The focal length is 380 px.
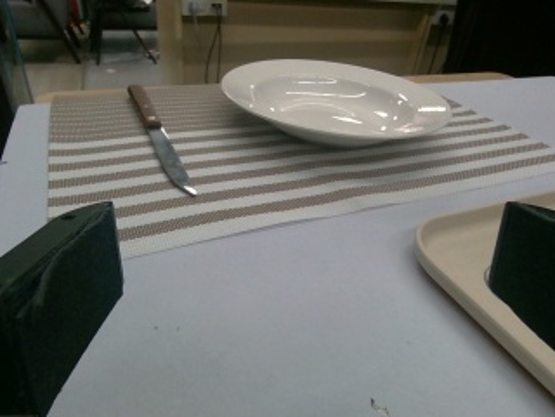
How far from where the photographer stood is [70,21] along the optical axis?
2.688 m

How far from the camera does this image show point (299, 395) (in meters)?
0.147

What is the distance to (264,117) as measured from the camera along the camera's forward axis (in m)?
0.286

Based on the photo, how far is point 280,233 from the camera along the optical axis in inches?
8.94

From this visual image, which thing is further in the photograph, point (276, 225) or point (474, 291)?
point (276, 225)

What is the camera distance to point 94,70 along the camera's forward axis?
8.581 feet

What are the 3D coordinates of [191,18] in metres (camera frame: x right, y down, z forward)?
(-0.325, -0.717, 1.406)

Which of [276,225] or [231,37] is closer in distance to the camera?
[276,225]

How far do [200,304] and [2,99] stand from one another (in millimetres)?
1347

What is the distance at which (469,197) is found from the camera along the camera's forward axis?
28.6 centimetres

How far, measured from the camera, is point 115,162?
274 millimetres

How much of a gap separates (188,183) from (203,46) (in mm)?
1393

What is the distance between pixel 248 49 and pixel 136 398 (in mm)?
1601

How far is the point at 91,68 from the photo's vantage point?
8.646ft

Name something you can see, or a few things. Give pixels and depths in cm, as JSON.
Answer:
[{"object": "beige tray", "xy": [460, 244], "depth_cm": 23.1}, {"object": "striped placemat", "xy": [271, 179], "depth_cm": 27.5}, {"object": "white deep plate", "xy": [335, 98], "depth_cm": 40.8}, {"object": "wooden-handled knife", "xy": [162, 141], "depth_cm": 30.0}]

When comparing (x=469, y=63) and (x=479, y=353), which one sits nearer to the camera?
(x=479, y=353)

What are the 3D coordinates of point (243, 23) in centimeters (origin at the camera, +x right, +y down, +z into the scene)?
(-13.7, -74.1, 150.1)

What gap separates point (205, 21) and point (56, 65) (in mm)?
1822
